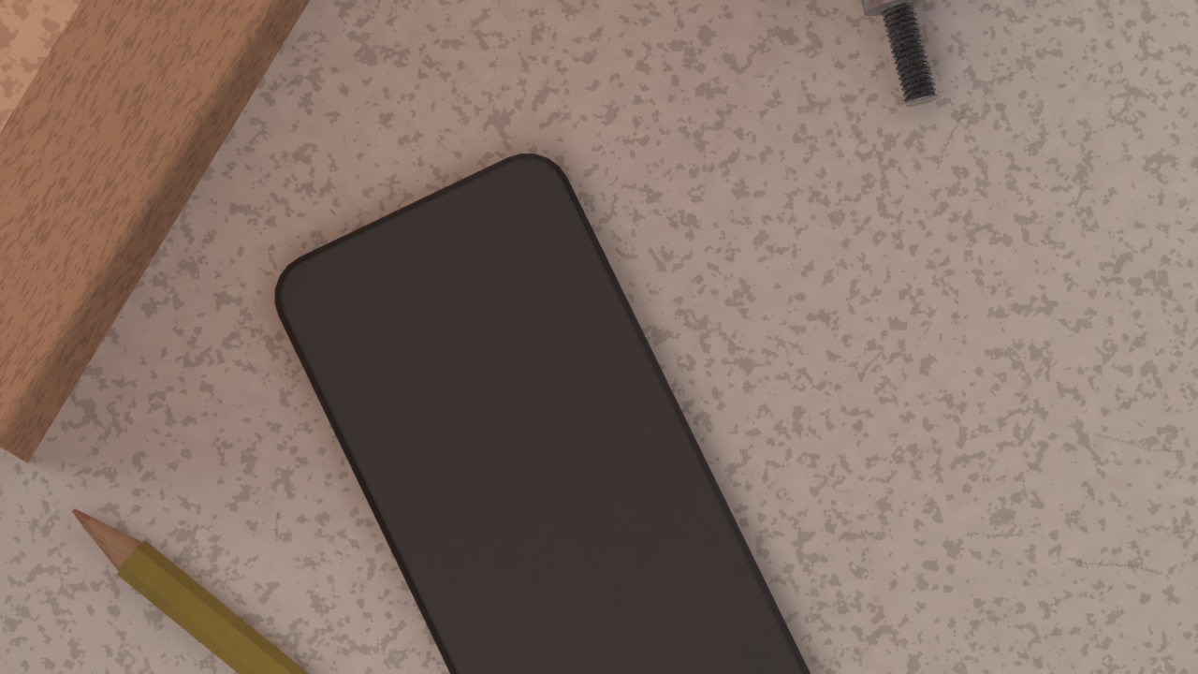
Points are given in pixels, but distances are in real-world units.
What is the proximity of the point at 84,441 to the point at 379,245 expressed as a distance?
0.263 ft

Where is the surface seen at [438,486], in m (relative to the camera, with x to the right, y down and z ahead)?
(-0.036, 0.033, 0.957)

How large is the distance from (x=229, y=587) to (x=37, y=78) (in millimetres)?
231

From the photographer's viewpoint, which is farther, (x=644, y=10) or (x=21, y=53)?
(x=644, y=10)

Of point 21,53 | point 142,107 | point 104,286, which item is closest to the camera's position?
point 21,53

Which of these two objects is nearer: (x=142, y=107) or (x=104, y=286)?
(x=142, y=107)

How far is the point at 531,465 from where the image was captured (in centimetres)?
95.8

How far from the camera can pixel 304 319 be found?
962 mm

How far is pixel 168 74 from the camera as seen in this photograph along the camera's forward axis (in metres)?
0.869

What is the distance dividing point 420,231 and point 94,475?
92 millimetres

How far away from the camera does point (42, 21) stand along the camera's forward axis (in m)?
0.755

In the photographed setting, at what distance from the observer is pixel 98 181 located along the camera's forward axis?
0.862 meters

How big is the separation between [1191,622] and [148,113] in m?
0.267

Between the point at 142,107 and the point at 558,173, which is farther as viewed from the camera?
the point at 558,173

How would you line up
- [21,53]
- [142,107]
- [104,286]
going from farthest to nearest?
[104,286]
[142,107]
[21,53]

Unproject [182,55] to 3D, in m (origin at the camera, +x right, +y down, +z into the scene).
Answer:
(-0.085, -0.057, 0.871)

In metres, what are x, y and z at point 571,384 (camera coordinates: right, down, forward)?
(-0.006, 0.011, 0.960)

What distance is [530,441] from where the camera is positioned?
3.146 ft

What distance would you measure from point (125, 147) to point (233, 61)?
67 mm

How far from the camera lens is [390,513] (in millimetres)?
957

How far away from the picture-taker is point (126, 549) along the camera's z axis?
95.5cm

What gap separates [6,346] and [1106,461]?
257 millimetres

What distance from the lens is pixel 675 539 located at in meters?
0.956
